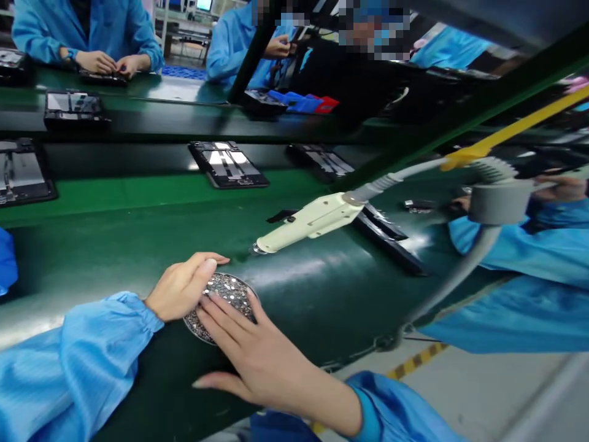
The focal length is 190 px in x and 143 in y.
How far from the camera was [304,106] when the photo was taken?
1.046 meters

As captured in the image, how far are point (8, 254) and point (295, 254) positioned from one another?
47.0cm

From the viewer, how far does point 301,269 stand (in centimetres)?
41.4

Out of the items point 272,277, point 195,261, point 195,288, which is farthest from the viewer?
point 272,277

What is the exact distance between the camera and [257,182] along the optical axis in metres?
0.526

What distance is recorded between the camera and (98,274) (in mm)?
184

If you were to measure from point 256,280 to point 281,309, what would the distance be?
0.061 metres

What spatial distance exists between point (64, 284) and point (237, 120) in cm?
98.2

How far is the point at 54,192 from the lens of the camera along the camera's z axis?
0.196 metres

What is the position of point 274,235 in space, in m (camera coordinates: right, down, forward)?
(-0.024, 0.027, 0.299)

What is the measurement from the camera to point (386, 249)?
58.9cm

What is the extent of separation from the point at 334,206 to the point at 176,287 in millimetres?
203

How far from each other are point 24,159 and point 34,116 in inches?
8.21

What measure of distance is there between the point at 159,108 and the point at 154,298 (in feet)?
2.833

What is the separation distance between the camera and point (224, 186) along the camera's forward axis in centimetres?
44.9

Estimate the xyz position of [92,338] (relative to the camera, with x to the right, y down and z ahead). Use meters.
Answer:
(-0.165, 0.147, 0.116)

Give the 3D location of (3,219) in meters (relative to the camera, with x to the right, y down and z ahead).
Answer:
(-0.414, -0.004, 0.128)

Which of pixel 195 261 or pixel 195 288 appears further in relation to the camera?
pixel 195 261

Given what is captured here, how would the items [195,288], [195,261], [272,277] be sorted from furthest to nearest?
1. [272,277]
2. [195,261]
3. [195,288]

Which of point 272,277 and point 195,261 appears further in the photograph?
point 272,277

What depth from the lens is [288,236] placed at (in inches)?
11.47

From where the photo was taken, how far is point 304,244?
0.472 meters
